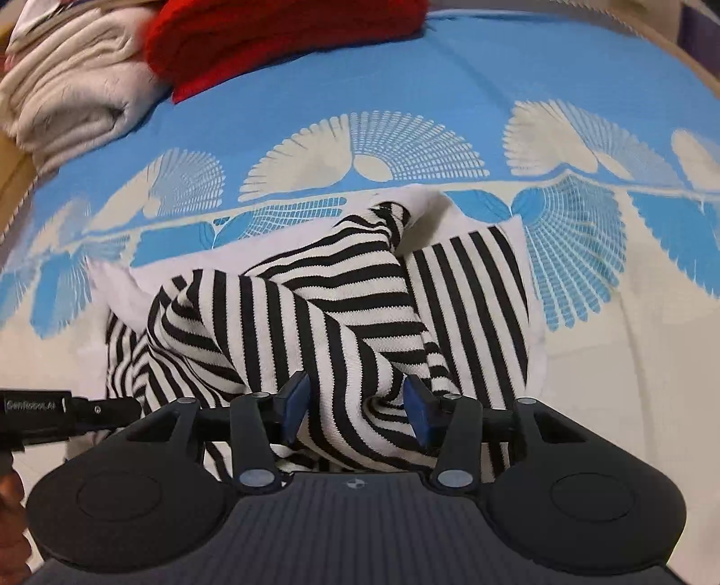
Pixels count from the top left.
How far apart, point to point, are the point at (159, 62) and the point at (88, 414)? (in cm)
69.6 cm
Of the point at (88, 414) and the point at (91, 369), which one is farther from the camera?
The point at (91, 369)
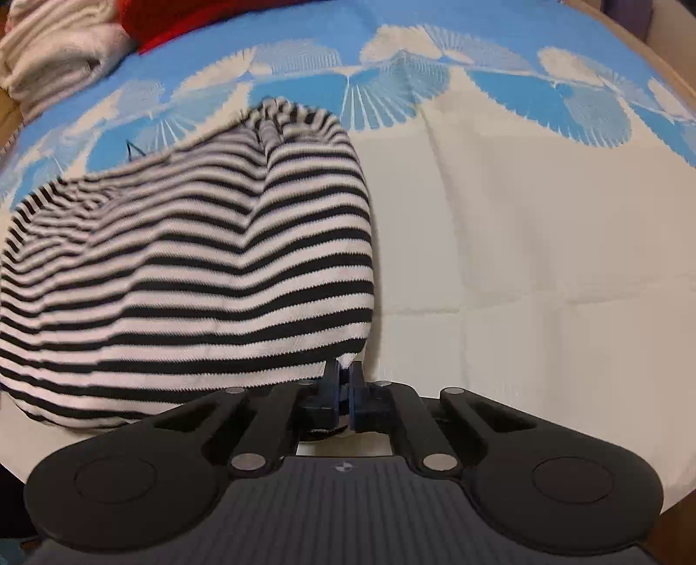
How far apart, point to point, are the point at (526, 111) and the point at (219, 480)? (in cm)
42.3 cm
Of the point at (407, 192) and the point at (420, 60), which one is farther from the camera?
The point at (420, 60)
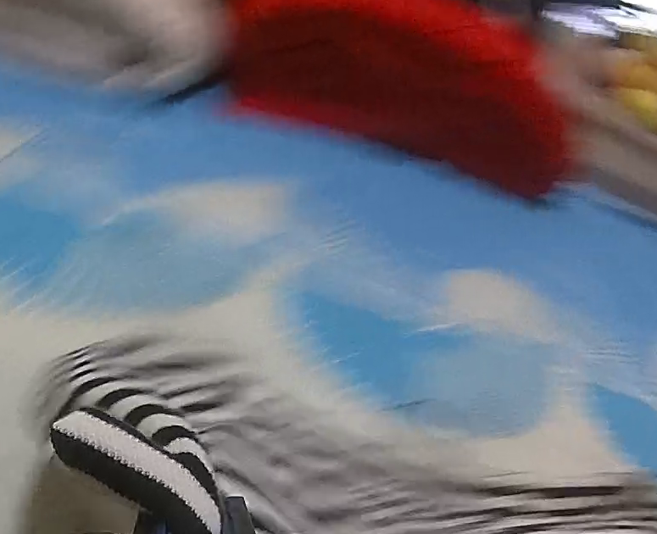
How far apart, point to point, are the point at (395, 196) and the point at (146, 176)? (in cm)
31.6 cm
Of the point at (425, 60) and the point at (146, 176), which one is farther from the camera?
The point at (425, 60)
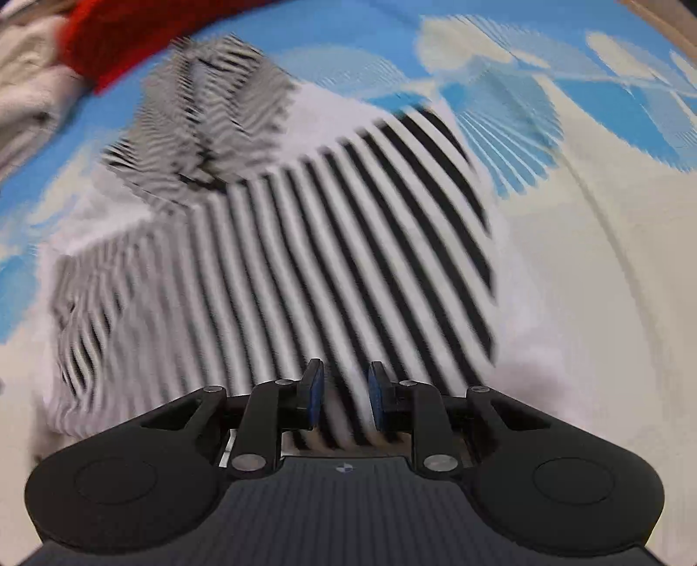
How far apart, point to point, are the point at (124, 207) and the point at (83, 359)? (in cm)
15.3 cm
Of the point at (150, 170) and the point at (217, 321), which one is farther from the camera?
The point at (150, 170)
